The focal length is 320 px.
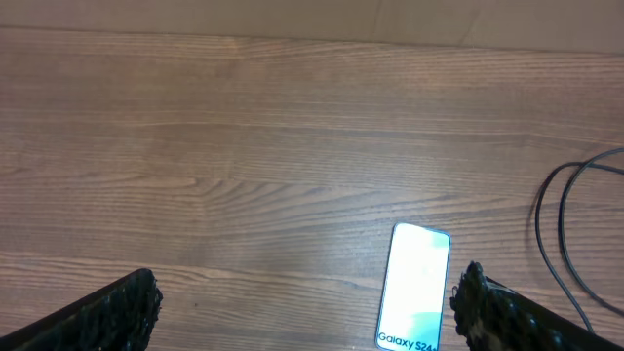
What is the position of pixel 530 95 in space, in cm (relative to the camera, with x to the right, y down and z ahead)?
(34.3, -12.8, 49.4)

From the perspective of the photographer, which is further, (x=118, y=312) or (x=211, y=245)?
(x=211, y=245)

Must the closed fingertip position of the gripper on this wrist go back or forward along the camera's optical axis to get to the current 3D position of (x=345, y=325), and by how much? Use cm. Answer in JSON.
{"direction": "forward", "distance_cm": 30.2}

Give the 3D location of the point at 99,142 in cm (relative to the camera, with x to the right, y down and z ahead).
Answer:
(-32.4, -5.1, 47.8)

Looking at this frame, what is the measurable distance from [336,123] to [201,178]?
216 millimetres

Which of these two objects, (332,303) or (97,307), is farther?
(332,303)

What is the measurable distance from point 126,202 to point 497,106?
22.55 inches

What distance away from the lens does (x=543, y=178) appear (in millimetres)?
452

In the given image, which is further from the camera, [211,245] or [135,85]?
[135,85]

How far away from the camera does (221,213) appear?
17.42 inches

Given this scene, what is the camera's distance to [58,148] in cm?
47.7

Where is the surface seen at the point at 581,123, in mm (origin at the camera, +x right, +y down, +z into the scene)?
(410, -81, 478)

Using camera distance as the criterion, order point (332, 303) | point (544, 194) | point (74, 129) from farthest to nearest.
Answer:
point (74, 129), point (544, 194), point (332, 303)

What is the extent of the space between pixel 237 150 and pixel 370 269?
254 millimetres

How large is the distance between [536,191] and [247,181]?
0.413 metres

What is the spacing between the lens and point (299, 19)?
19.49 inches

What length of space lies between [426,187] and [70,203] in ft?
1.671

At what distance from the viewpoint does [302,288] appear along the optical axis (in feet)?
1.348

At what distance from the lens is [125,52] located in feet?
1.736

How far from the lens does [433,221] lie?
43.5cm

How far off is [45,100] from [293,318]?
515 mm

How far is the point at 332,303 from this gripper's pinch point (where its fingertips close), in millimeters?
336

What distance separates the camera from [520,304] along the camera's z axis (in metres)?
0.072

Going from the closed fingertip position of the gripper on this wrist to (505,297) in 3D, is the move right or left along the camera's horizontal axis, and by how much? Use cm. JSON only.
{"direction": "right", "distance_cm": 4.8}

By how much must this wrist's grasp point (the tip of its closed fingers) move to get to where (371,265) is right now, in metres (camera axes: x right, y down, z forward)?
(0.079, 0.085, 0.323)

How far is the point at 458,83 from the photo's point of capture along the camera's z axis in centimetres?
50.1

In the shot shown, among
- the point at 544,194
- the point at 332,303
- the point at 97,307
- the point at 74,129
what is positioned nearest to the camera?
the point at 97,307
